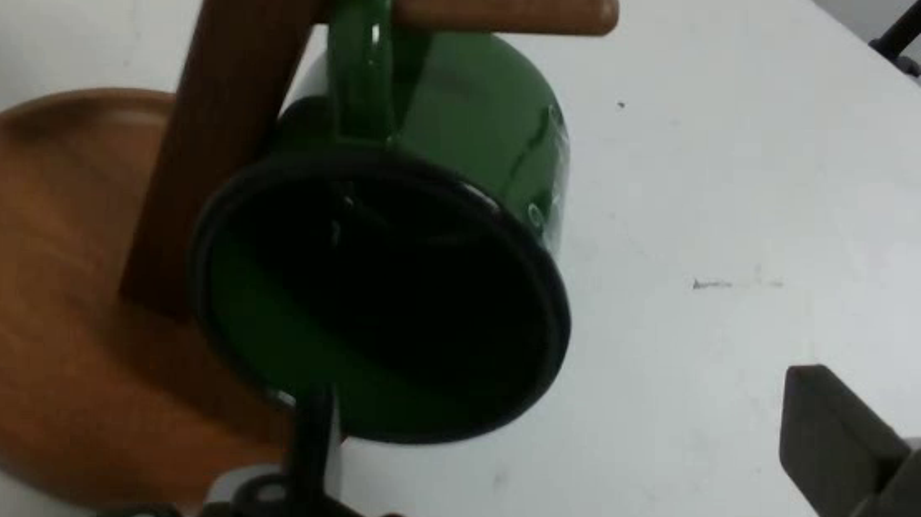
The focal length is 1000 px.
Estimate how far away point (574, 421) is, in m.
0.356
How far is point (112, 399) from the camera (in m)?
0.278
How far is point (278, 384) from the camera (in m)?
0.250
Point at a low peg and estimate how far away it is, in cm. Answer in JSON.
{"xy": [506, 9], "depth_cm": 20.0}
